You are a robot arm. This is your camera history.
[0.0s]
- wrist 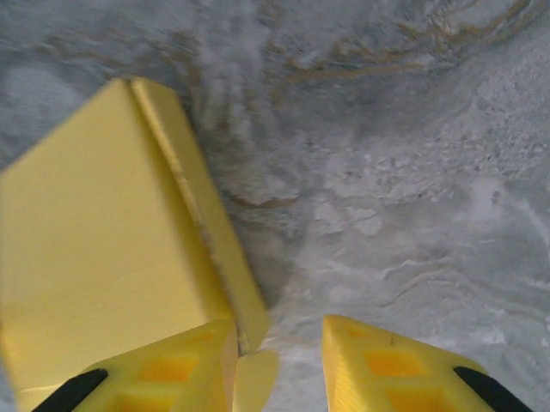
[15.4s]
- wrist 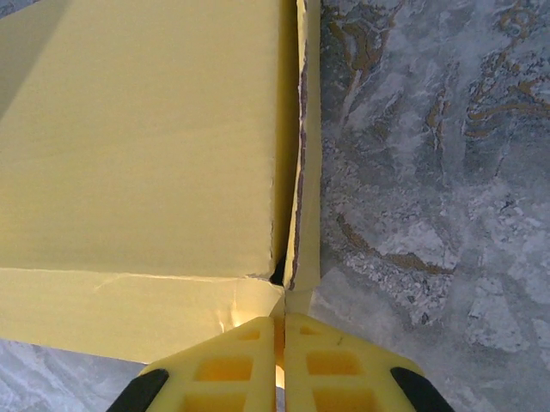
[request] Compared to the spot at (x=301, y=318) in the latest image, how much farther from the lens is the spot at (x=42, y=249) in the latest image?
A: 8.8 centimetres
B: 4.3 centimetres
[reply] B
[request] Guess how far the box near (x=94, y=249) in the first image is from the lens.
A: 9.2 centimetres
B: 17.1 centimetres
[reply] B
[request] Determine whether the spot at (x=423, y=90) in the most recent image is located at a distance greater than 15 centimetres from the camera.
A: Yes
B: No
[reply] B
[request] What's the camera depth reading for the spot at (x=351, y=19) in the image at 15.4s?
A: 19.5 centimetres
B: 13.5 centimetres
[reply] B
